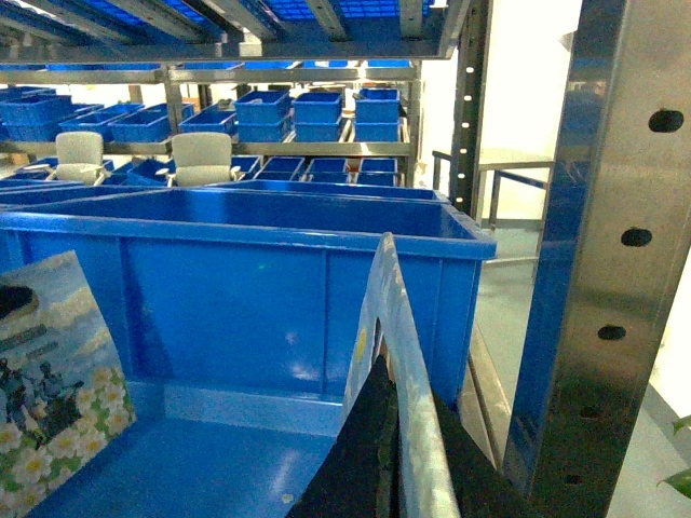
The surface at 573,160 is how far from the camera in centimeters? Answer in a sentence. I'd estimate 20.2 centimetres.
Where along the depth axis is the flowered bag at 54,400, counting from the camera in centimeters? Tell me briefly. Somewhere near 30.1 centimetres.
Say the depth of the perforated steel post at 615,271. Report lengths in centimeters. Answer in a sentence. That's 20.1 centimetres.
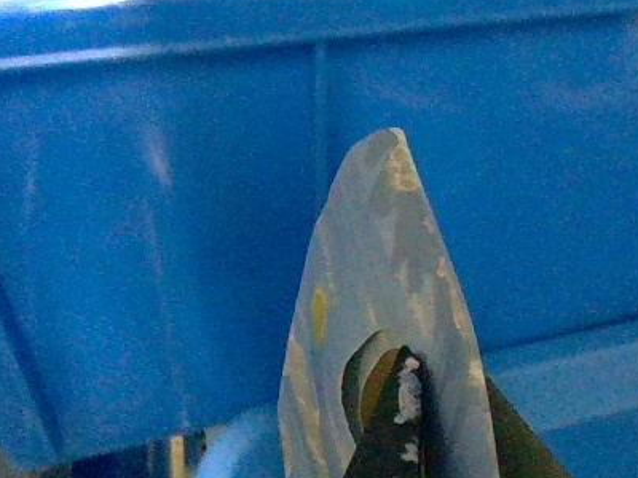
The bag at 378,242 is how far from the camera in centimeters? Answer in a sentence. I'd estimate 10.6 centimetres.
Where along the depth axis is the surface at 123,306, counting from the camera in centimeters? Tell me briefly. Somewhere near 20.7 centimetres.
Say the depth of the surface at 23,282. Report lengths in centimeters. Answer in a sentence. That's 19.4 centimetres.
